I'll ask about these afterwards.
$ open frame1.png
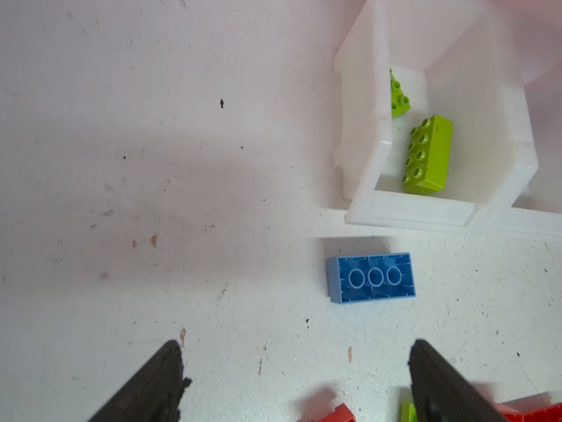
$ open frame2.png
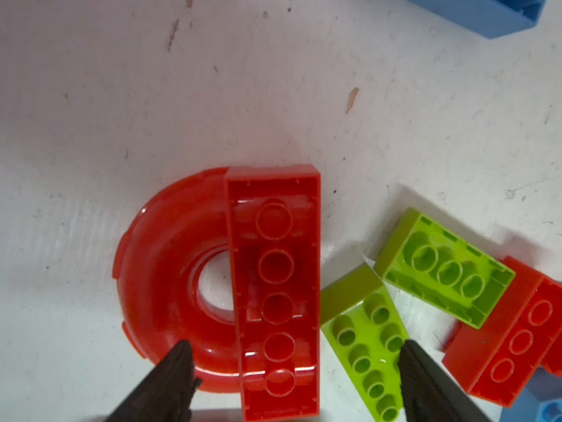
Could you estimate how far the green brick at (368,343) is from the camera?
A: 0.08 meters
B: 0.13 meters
B: 0.13 meters
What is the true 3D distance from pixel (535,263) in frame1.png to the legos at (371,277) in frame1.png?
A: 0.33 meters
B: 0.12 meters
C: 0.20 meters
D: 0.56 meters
C: 0.20 meters
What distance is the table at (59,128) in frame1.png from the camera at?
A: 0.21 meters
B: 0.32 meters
A: 0.21 meters
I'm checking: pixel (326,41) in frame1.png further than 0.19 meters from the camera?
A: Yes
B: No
A: Yes
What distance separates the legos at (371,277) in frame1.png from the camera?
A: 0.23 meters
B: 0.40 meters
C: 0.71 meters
A: 0.23 meters
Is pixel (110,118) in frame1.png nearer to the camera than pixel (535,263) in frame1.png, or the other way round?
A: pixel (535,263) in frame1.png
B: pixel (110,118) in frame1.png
B: pixel (110,118) in frame1.png
